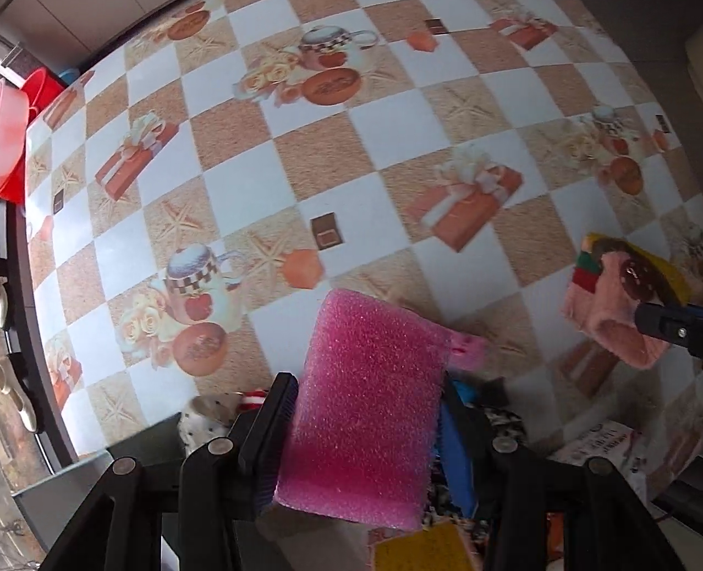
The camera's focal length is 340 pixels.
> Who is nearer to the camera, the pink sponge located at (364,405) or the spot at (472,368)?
pink sponge located at (364,405)
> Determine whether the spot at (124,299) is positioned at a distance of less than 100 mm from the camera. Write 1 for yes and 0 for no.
0
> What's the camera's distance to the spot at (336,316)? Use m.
0.103
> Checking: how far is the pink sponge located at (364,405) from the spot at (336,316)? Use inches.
1.1
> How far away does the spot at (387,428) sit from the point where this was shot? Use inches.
3.4
